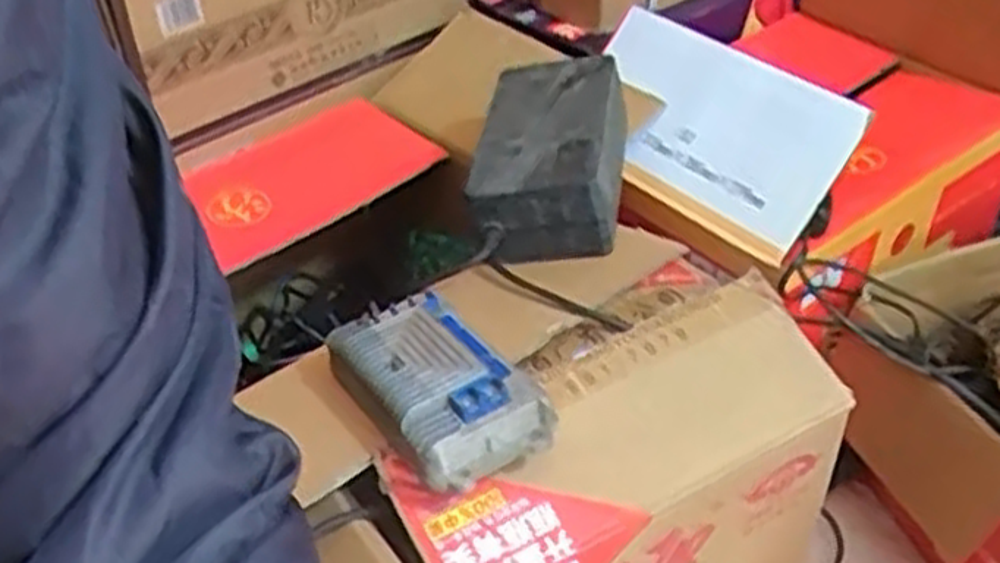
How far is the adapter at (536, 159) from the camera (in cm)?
83.3
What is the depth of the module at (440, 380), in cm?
67.5
